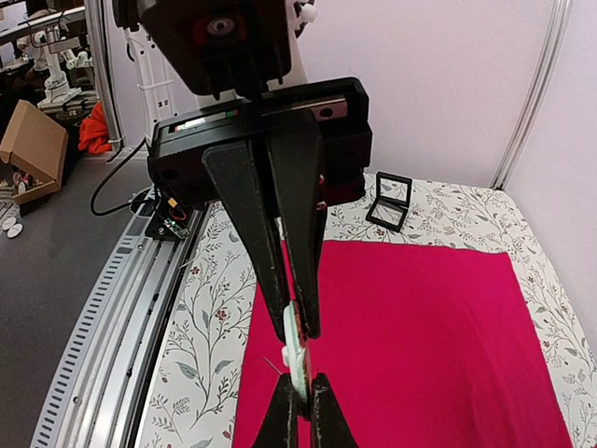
How much distance separates the camera from the surface at x=467, y=320? A rough figure will do.
43 centimetres.
Need the closer of the surface at x=198, y=22 and the surface at x=498, y=259 to the camera.
The surface at x=198, y=22.
If I'm looking through this camera, how far away is the surface at x=448, y=26? A rough figure will do.
52 centimetres.
How far from the camera would you say the surface at x=316, y=41 is? A rough figure will do.
57 centimetres.
Say whether the surface at x=540, y=237 sits closer to the lens than the surface at x=135, y=45 does.
No.
Calculate the distance from the surface at x=540, y=237 to the surface at x=316, y=41. A rough figure will do.
65 centimetres.
